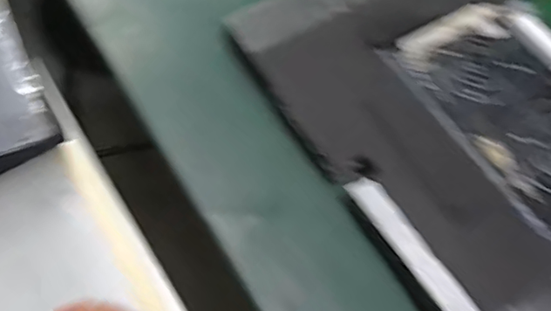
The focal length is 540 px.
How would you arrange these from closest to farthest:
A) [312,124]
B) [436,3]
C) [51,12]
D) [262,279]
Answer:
[262,279] → [312,124] → [436,3] → [51,12]

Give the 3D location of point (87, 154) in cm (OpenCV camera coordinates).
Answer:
(-21.0, -0.2, 57.8)

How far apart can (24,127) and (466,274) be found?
420 millimetres

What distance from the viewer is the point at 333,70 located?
0.510 m

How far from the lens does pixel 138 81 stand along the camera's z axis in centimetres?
51.0

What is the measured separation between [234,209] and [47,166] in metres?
0.237

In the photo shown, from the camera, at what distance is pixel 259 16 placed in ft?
1.779

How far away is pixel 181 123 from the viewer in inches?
19.75

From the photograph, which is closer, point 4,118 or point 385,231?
point 385,231

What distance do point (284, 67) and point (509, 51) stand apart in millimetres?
203

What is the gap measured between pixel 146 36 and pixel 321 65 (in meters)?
0.173

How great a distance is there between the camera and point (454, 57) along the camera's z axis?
0.537 metres

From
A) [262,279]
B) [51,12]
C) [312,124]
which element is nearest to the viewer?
[262,279]

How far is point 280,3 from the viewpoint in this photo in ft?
1.791

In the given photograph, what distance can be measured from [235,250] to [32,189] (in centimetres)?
25.1

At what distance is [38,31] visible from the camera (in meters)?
1.142

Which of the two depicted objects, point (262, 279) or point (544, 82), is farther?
point (544, 82)

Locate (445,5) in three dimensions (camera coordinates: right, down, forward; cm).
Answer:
(15.5, -14.1, 56.6)

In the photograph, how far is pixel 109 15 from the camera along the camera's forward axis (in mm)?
533

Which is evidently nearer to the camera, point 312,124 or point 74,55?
point 312,124

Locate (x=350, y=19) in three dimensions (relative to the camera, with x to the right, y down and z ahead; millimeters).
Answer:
(66, -128, 547)

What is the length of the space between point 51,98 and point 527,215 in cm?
46.0

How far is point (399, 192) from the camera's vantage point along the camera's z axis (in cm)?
47.0
